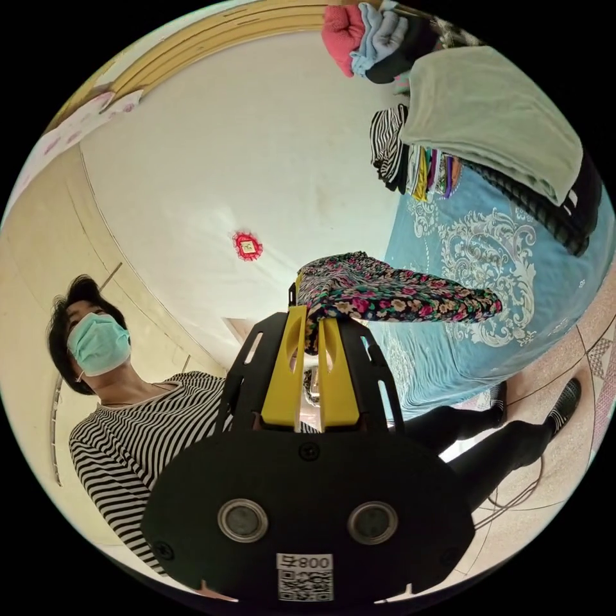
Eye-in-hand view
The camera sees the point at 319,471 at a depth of 4.0 centimetres.
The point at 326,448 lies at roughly 4.6 centimetres from the camera.
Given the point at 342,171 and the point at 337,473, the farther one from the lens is the point at 342,171.
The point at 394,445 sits 4.5 centimetres from the camera.
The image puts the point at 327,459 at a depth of 4.3 centimetres.
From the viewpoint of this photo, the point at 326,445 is 4.6 centimetres away.
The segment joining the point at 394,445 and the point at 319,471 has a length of 2.5 centimetres.
